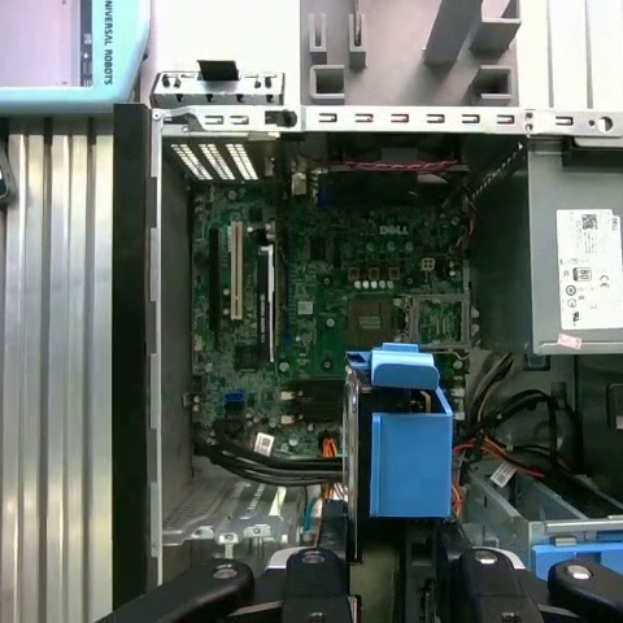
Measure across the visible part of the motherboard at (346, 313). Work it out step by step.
True size ≈ 24.5 cm
Opposite edges: (194, 313), (474, 313)
Size in the image = 474 - 194 = 280 px
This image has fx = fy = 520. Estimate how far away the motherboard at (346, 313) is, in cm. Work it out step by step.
Distance from the camera = focal length * true size / size in the image = 520 * 24.5 / 280 = 45.5 cm
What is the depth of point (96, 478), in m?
0.46
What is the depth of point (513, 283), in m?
0.36
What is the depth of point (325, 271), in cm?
46.2
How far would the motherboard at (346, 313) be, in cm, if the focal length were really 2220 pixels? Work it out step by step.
Distance from the camera = focal length * true size / size in the image = 2220 * 24.5 / 280 = 194.2 cm
